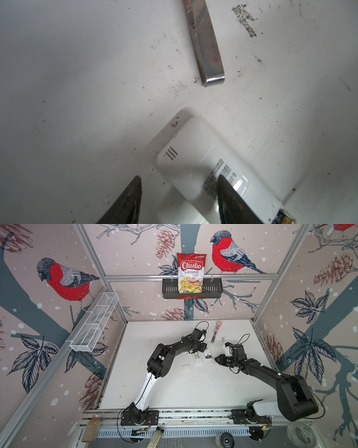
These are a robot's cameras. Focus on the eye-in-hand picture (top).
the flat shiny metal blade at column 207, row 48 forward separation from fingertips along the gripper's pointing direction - 73 mm.
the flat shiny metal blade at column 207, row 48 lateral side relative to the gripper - Right.
